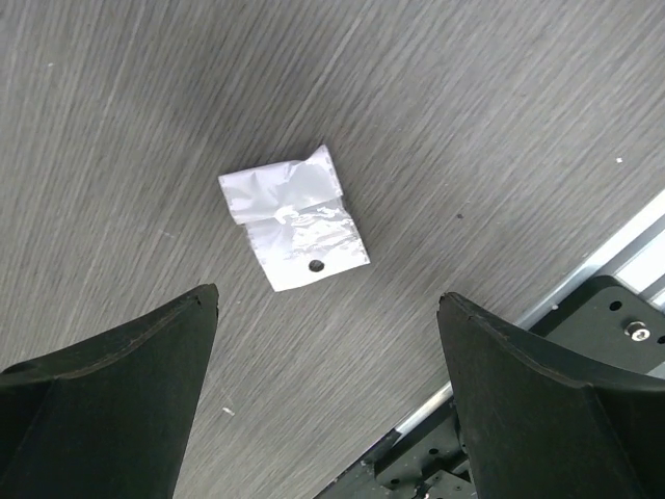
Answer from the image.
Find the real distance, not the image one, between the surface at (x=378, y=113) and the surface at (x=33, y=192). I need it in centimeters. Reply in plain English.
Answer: The distance of the surface at (x=378, y=113) from the surface at (x=33, y=192) is about 16.0 cm.
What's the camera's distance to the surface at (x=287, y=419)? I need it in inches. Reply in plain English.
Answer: The camera sees the surface at (x=287, y=419) at a depth of 10.2 in.
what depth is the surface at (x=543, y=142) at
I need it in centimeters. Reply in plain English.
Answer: From the lens, the surface at (x=543, y=142) is about 17.4 cm away.
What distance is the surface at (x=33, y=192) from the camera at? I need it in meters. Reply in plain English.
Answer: The distance between the lens and the surface at (x=33, y=192) is 0.185 m.
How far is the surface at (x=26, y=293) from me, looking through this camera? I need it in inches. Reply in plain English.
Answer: The camera sees the surface at (x=26, y=293) at a depth of 8.3 in.
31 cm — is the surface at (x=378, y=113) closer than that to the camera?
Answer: yes
